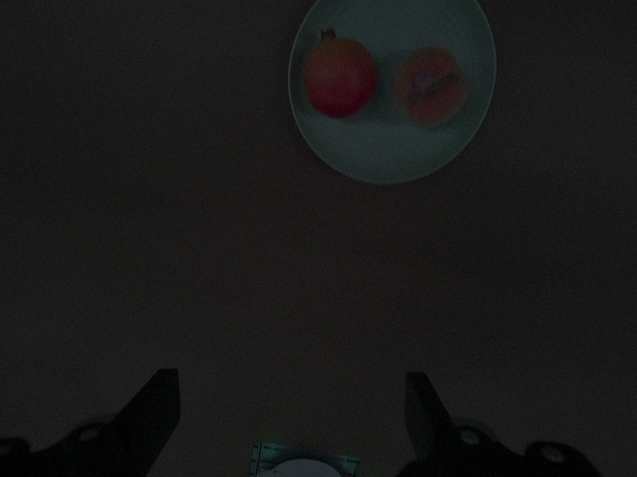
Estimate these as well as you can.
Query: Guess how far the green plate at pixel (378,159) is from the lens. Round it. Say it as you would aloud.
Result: forty-seven centimetres
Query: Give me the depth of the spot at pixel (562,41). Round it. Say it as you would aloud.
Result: forty-two centimetres
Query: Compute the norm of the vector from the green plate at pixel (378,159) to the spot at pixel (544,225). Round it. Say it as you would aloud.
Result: twenty-four centimetres
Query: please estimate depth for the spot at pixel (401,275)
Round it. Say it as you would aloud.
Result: fifty-four centimetres
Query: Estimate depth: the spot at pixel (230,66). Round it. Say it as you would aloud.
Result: forty-four centimetres
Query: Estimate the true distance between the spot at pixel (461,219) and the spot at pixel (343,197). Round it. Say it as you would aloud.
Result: sixteen centimetres
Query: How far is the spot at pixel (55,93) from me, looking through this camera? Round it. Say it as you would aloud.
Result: forty-six centimetres
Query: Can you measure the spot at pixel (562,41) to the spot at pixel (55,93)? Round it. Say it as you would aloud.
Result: fifty-nine centimetres
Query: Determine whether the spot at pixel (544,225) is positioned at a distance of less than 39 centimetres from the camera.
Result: no
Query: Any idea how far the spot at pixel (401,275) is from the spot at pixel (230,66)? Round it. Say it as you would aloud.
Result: thirty-four centimetres
